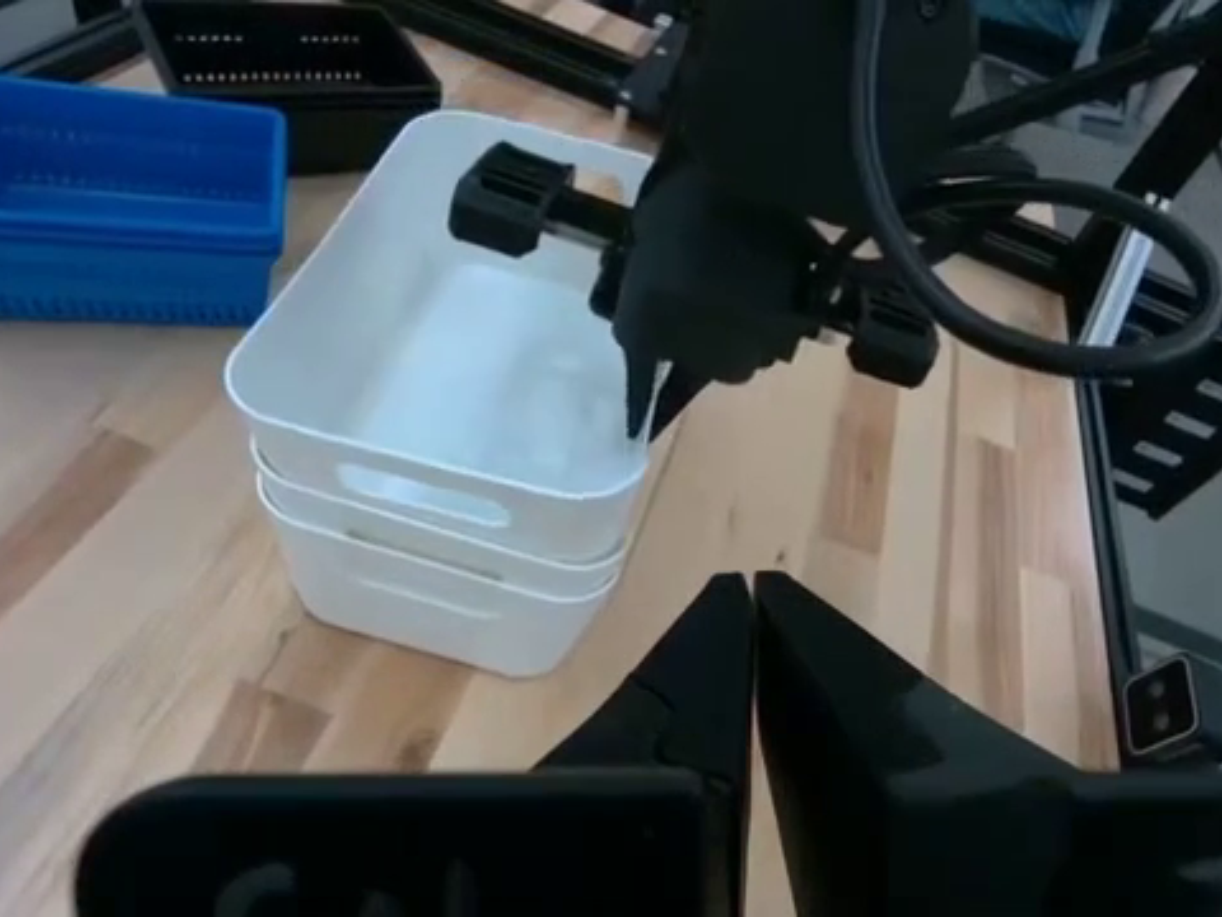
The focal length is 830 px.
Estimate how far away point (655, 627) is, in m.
0.401
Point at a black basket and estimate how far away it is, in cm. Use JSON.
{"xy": [268, 52], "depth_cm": 55.2}
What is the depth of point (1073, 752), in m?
0.423
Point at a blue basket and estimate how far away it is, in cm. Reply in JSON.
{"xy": [92, 189], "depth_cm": 45.6}
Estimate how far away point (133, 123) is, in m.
0.440
